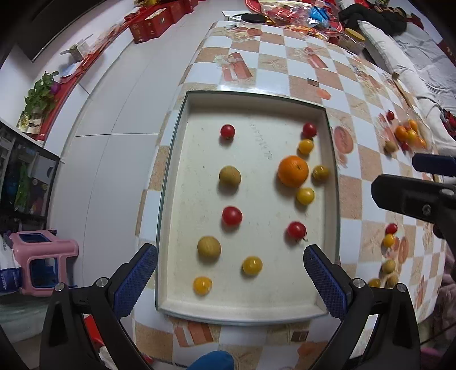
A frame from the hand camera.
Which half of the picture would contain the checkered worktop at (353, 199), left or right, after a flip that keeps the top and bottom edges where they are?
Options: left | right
left
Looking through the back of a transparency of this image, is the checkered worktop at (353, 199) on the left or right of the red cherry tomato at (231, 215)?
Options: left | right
left
